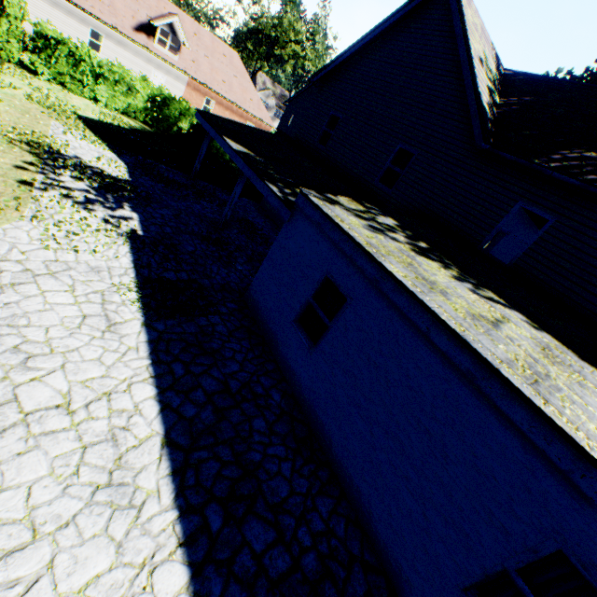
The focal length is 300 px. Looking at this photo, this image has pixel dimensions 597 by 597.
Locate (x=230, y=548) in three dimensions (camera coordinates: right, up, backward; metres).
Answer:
(-0.86, -3.19, -3.82)

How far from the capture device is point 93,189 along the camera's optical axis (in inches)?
361

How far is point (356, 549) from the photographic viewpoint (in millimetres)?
4633

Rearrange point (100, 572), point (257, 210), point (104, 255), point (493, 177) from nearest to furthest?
point (100, 572)
point (104, 255)
point (493, 177)
point (257, 210)

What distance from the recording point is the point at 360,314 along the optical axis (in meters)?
5.56

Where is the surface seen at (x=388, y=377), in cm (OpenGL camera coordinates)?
(150, -131, -498)

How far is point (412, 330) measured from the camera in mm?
4762

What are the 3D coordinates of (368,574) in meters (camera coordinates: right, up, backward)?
(1.05, -4.10, -4.44)

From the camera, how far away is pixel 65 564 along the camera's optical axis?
3.00m

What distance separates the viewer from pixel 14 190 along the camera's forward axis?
7148 millimetres

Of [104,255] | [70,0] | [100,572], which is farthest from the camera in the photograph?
[70,0]

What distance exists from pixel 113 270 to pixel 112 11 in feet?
104

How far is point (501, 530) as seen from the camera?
361 cm

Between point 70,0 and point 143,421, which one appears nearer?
point 143,421

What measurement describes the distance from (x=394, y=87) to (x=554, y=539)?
45.9ft

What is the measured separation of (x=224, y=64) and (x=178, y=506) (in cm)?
4034

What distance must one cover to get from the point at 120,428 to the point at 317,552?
3.34m

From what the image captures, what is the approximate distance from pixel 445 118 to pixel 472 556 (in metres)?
11.6

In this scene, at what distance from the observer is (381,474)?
4844 mm

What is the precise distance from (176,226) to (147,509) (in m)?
8.51

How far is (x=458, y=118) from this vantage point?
9.74 meters

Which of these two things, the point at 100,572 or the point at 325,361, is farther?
the point at 325,361

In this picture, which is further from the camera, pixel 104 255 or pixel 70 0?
pixel 70 0
